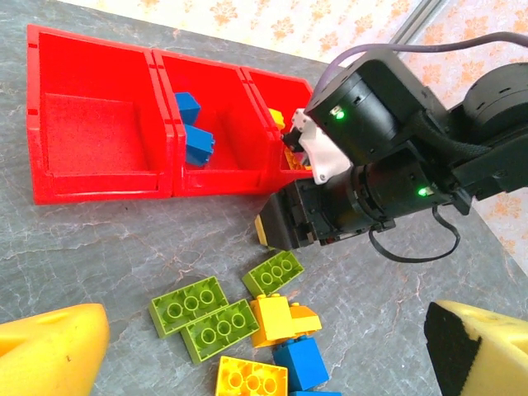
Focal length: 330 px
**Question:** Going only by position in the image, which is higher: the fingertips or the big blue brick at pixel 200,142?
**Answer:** In the image, the big blue brick at pixel 200,142 appears higher than the fingertips.

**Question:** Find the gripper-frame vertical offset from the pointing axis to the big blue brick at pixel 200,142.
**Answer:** Move 3.7 cm down.

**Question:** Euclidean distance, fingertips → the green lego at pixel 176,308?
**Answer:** 21.6 cm away.

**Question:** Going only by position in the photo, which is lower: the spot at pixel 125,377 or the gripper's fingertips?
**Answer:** In the photo, the spot at pixel 125,377 appears lower than the gripper's fingertips.

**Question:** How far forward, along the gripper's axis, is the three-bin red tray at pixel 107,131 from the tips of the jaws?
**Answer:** 30.7 cm along the approach axis.

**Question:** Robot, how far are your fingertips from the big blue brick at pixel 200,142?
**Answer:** About 32.2 cm straight-line.

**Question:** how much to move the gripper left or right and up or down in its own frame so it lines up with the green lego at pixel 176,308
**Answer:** Move 7.7 cm left and 14.1 cm down.

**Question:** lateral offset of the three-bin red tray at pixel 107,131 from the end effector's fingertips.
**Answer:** About 18.6 cm left, I think.

